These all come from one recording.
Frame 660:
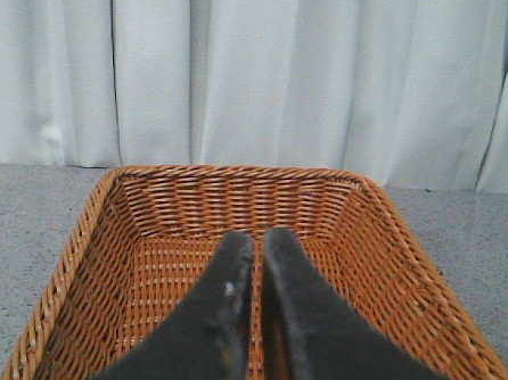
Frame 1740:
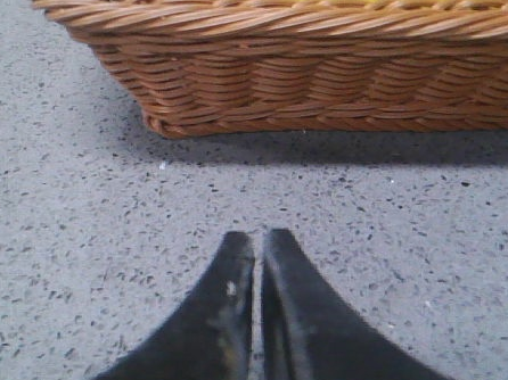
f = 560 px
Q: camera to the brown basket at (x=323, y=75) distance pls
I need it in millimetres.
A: 191 millimetres.
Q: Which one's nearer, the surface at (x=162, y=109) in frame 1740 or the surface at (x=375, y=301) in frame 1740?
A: The surface at (x=375, y=301) in frame 1740.
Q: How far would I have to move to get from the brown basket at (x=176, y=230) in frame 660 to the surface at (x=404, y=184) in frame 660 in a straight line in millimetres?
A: 305 millimetres.
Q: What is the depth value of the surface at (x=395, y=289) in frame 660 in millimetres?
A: 393 millimetres.
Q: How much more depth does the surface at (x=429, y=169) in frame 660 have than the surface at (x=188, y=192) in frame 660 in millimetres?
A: 158 millimetres.
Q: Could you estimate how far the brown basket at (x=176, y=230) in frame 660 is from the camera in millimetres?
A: 504 millimetres.
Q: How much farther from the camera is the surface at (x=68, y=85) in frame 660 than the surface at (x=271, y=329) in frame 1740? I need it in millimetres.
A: 516 millimetres.
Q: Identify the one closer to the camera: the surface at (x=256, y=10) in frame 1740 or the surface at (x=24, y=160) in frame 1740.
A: The surface at (x=256, y=10) in frame 1740.
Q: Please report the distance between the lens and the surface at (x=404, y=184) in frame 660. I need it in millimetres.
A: 675 millimetres.
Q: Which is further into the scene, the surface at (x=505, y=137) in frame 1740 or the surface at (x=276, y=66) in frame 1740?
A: The surface at (x=505, y=137) in frame 1740.
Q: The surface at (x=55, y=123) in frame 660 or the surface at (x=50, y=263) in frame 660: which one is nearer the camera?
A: The surface at (x=50, y=263) in frame 660.
